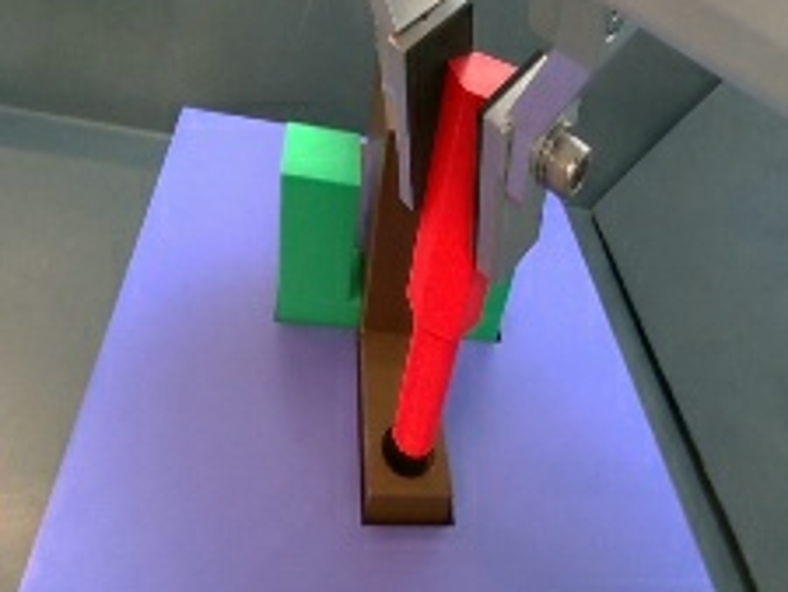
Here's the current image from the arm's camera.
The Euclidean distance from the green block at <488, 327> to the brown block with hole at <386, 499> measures 9.0 cm.
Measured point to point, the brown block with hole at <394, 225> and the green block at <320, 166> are 3.5 cm apart.
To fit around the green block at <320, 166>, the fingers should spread 2.8 cm.
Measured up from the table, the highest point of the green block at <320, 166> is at 10.8 cm.
